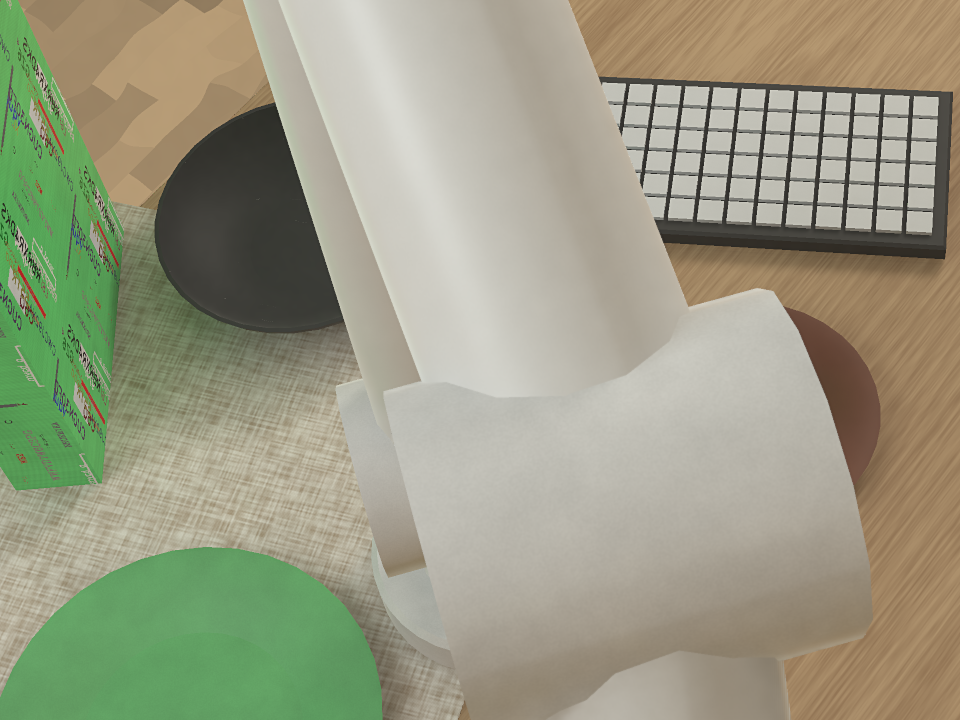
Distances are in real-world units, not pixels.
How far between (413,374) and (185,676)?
31.3 centimetres

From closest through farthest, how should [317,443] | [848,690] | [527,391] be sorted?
[527,391] < [848,690] < [317,443]

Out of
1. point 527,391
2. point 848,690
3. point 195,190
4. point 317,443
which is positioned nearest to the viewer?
point 527,391

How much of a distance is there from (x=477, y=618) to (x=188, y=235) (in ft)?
2.687

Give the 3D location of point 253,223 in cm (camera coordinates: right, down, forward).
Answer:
(-15.4, -9.3, 132.5)

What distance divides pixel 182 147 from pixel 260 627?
3.668 ft

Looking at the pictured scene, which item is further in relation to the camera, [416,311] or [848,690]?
[848,690]

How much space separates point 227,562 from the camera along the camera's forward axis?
3.845 ft

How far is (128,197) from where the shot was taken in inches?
84.80

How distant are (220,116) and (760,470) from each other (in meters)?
1.744

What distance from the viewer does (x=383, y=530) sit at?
1.003 meters

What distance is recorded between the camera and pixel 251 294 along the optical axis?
50.86 inches

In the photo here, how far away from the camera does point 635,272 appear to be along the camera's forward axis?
1.805ft

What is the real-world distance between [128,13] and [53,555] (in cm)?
122.5

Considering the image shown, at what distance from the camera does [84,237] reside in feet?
4.078

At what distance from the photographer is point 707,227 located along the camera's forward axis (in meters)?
1.266

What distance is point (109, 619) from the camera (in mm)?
1167

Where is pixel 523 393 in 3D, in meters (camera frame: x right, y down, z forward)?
(0.012, 0.009, 0.541)

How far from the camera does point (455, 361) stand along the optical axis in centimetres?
55.3

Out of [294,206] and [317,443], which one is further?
[294,206]

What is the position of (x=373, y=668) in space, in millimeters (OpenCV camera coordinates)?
(-61, 177, 1121)

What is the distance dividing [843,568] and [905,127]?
806 millimetres
